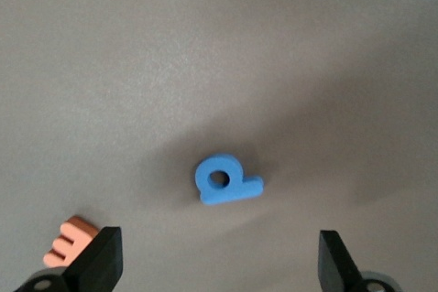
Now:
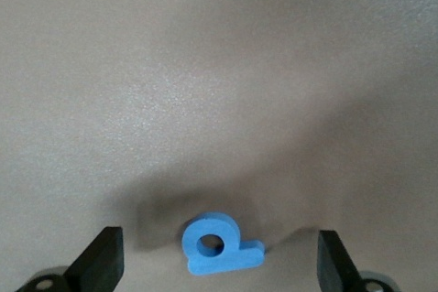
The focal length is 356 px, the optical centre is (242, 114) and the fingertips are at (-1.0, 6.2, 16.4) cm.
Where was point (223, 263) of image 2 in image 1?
[229, 194]
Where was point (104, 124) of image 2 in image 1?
[126, 84]
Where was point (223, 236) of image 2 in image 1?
[229, 172]
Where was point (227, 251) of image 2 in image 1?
[232, 184]
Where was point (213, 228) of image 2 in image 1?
[221, 165]
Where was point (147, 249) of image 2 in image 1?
[166, 187]
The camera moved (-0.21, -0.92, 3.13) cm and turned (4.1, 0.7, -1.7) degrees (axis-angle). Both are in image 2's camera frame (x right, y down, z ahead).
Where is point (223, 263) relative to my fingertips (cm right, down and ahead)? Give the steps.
Match in image 1: (229, 194)
Lens distortion: small
Without the rotation = (229, 194) rotated by (-4.1, -0.7, 1.7) degrees = (222, 221)
Disparity in y = 221 - 263 = -42 px
Pixels from centre = 221 - 114 = 107 px
Depth = (focal length * move down - pixels from centre * move ahead) / disparity = (356 * (-0.92) - 107 * 3.13) / (-42) = (-327.52 - 334.91) / (-42) = -662.43 / (-42) = 15.8 cm
Right of the camera = (x - centre x) * depth / focal length = (223 - 242) * 15.8 / 356 = -0.8 cm
Down from the camera = (y - centre y) * depth / focal length = (263 - 114) * 15.8 / 356 = 6.6 cm
Offset = (right, down, depth) - fingertips = (-0.8, 6.6, 15.8) - (-1.0, 6.2, 16.4) = (0.2, 0.4, -0.6) cm
Between the fingers? yes
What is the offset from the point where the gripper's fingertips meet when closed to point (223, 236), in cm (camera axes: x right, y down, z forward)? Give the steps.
Match in image 1: (229, 172)
Lens distortion: small
Without the rotation = (229, 172) rotated by (-4.1, -0.7, 1.7) degrees = (222, 198)
Disparity in y = 198 - 236 = -38 px
Pixels from centre = 198 - 114 = 84 px
Depth = (focal length * move down - pixels from centre * move ahead) / disparity = (356 * (-0.92) - 84 * 3.13) / (-38) = (-327.52 - 262.92) / (-38) = -590.44 / (-38) = 15.5 cm
Right of the camera = (x - centre x) * depth / focal length = (223 - 242) * 15.5 / 356 = -0.8 cm
Down from the camera = (y - centre y) * depth / focal length = (236 - 114) * 15.5 / 356 = 5.3 cm
Offset = (right, down, depth) - fingertips = (-0.8, 5.3, 15.5) - (-1.0, 6.2, 16.4) = (0.2, -0.9, -0.9) cm
Between the fingers? yes
